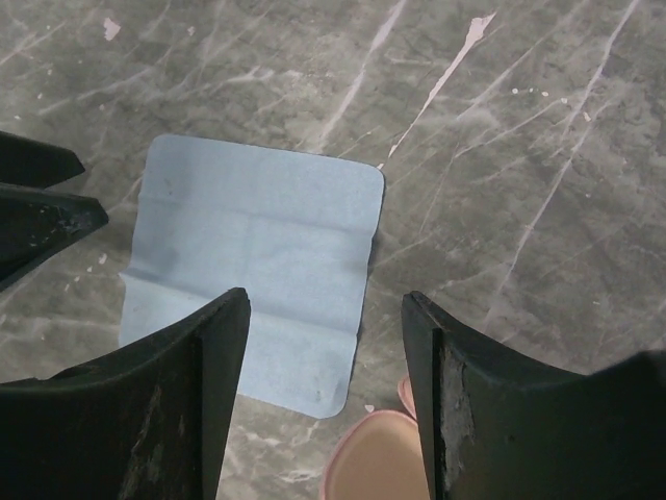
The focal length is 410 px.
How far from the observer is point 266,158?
21.7 cm

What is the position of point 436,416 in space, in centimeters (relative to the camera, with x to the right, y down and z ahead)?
(2.4, 4.2, 10.0)

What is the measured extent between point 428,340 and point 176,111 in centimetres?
19.6

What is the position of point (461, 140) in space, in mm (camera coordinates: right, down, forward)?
(58, -51, 196)

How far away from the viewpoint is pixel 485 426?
70mm

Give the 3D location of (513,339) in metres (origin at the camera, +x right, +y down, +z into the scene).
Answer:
(0.080, 0.043, 0.189)

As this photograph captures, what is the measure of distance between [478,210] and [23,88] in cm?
28.2

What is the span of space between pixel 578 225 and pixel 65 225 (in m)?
0.229

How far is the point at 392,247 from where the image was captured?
0.202 metres

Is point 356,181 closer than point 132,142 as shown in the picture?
Yes

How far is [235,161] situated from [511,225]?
0.474 ft

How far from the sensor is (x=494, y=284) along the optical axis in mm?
192

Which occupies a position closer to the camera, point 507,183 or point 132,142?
point 507,183

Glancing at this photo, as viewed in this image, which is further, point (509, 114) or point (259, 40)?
point (259, 40)

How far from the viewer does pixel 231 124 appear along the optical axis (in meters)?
0.222

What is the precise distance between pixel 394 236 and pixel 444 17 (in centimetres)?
11.0

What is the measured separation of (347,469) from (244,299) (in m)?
0.089

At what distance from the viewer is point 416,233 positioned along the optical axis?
0.657 feet

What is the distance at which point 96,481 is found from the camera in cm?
5.8

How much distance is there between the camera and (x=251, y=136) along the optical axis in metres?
0.219

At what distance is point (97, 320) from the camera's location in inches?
9.40
